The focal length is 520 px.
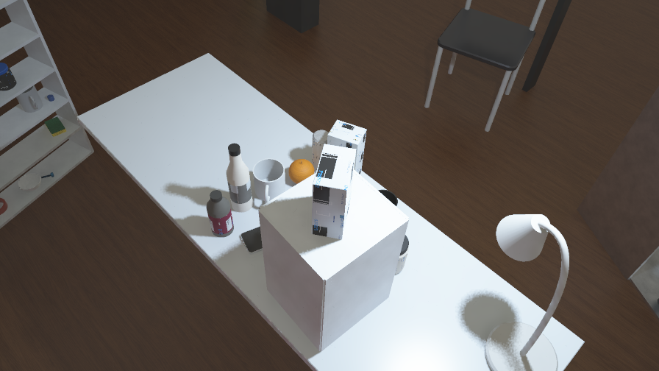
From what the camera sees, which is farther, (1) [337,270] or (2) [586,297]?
(2) [586,297]

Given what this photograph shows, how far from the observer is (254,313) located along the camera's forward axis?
7.364 ft

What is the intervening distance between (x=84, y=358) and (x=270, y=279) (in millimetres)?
1285

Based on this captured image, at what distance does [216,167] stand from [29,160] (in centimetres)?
142.9

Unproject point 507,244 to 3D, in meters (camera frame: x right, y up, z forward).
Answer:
(0.369, -0.121, 1.084)

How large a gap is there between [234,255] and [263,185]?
20.8 cm

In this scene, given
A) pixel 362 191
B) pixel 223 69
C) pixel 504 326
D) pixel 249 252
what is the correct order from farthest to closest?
pixel 223 69
pixel 249 252
pixel 504 326
pixel 362 191

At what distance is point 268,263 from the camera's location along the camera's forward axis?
3.910 feet

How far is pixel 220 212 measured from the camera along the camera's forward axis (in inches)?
52.43

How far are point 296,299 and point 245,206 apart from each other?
1.262 feet

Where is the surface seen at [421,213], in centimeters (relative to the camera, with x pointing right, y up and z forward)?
(46.0, -13.9, 262.7)

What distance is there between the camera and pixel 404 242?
1298 mm

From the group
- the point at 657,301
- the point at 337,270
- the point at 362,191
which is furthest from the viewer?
the point at 657,301

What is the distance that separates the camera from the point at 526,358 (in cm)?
120.9

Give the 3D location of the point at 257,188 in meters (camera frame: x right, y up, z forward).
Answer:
(-0.201, -0.007, 1.468)

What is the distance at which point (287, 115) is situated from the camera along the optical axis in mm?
1729

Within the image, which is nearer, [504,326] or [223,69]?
[504,326]

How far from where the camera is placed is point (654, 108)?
2097 millimetres

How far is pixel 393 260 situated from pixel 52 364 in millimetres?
1638

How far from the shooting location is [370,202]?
1084 mm

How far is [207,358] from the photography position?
2.112m

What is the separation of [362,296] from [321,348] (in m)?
0.164

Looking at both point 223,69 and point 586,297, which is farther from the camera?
point 586,297
